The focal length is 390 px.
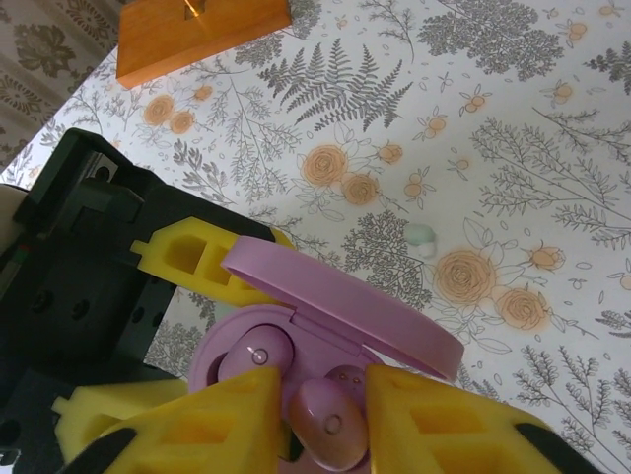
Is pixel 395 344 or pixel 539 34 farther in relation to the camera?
pixel 539 34

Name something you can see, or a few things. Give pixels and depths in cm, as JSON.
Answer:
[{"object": "charging case", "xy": [345, 317], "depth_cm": 7.5}]

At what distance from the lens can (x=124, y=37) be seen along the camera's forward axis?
0.459 meters

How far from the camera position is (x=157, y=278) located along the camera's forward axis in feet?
0.502

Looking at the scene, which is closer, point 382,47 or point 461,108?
point 461,108

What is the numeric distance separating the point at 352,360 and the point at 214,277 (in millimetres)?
45

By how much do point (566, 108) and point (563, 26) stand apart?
0.079 meters

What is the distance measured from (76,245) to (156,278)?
1.76 inches

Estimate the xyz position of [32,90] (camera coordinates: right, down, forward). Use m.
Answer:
(-0.392, -0.200, 0.520)

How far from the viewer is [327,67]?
0.371m

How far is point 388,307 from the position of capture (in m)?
0.077

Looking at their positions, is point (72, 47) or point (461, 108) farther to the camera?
point (72, 47)

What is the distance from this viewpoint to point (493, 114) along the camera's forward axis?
304mm

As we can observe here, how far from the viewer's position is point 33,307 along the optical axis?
0.338ft

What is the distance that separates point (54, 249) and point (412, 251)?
232 millimetres

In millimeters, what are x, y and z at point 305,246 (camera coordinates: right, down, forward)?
(-11, 8, 317)

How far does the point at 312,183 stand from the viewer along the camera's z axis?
1.097ft

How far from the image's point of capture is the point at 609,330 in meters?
0.235
